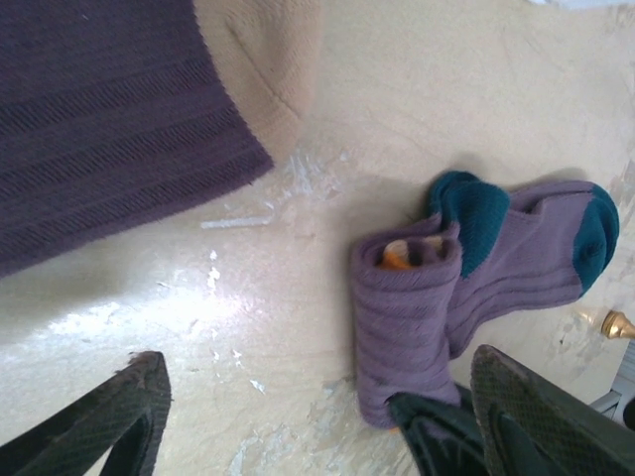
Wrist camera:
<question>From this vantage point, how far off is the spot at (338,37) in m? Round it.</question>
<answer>From where the picture was taken, the spot at (338,37) is about 0.13 m away.</answer>
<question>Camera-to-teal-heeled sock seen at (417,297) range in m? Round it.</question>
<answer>The teal-heeled sock seen at (417,297) appears at a camera distance of 0.14 m.</answer>
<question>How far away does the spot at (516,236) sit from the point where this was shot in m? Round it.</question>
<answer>The spot at (516,236) appears at a camera distance of 0.21 m.</answer>
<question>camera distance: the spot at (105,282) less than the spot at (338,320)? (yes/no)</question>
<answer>yes</answer>
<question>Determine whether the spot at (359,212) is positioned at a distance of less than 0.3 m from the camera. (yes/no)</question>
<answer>yes</answer>
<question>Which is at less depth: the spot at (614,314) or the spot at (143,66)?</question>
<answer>For the spot at (614,314) versus the spot at (143,66), closer to the camera is the spot at (143,66).</answer>
